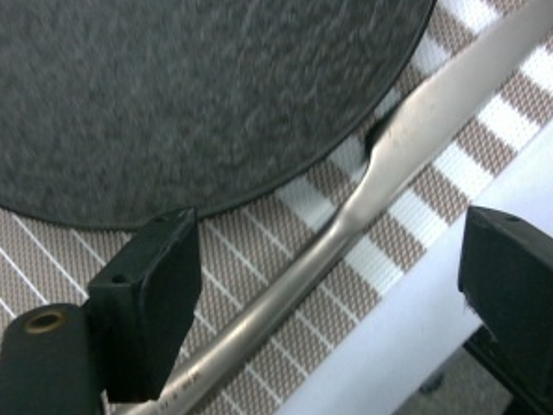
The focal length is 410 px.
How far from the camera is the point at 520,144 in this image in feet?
0.453

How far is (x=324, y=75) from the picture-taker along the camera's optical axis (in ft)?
0.448

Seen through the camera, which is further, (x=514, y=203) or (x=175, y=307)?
(x=514, y=203)

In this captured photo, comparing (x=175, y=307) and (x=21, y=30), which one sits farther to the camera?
(x=21, y=30)

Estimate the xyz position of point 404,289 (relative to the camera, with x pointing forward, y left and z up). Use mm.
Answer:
(138, -45, -28)

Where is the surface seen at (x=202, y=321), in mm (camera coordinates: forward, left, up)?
(149, 27, -41)

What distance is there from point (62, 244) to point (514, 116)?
0.175 meters

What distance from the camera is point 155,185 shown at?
0.143 meters

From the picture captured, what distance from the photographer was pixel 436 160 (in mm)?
144

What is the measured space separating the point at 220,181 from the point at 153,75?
0.159ft

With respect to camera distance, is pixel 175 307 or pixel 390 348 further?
pixel 390 348

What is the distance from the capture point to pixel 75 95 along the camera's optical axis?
153 millimetres

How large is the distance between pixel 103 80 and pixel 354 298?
121 mm

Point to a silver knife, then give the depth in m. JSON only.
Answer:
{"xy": [388, 155], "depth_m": 0.144}

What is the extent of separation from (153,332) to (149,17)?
12.3cm

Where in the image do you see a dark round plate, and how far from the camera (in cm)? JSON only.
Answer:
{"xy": [136, 82], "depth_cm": 15.0}

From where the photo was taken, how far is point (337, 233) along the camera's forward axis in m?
0.146

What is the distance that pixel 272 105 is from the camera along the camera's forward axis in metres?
0.139

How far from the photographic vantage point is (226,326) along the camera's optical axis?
14.9 centimetres
